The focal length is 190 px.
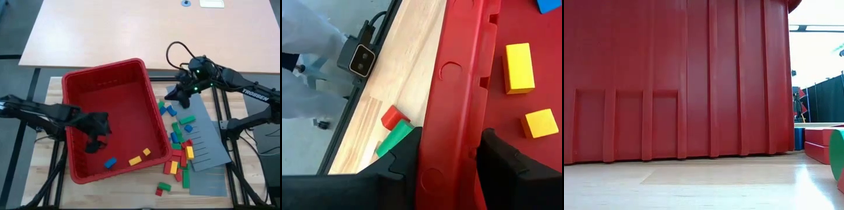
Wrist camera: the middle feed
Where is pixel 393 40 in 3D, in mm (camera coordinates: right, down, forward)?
(-49, -113, 335)

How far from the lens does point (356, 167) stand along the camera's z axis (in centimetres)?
31.3

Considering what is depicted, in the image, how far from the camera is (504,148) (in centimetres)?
7.5

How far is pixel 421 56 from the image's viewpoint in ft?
1.036

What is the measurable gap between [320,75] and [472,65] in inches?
49.70

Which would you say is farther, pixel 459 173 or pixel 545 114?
pixel 545 114

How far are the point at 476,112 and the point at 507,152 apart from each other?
0.020 m

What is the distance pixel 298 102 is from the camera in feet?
2.192

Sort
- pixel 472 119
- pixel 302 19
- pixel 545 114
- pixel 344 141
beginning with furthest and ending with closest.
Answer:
pixel 302 19, pixel 344 141, pixel 545 114, pixel 472 119

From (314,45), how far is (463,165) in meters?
0.769

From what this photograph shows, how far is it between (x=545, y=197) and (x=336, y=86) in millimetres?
1275

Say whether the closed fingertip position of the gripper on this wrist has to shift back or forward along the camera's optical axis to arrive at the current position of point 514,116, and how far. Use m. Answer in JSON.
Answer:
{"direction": "forward", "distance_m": 0.140}

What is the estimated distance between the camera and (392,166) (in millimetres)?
64

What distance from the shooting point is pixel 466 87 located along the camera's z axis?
0.079 m

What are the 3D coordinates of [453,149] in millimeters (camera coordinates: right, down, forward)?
(13, 18, 75)

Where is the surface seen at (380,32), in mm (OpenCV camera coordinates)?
(-74, -130, 344)

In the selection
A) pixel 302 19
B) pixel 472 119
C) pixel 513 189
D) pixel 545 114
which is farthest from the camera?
pixel 302 19

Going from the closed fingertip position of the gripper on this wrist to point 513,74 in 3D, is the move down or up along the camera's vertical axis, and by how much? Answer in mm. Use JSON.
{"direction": "up", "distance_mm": 56}

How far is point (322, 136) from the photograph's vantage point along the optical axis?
44.94 inches

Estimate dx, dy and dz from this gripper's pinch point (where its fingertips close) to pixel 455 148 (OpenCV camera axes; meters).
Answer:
(-0.004, -0.001, -0.033)

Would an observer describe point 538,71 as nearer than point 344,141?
Yes

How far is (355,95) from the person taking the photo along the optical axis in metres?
0.337

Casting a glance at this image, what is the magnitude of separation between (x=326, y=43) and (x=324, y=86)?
561 mm

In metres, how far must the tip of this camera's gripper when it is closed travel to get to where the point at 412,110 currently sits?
0.198

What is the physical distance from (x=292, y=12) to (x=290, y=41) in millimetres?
88

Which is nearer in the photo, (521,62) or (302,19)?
(521,62)

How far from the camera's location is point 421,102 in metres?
0.301
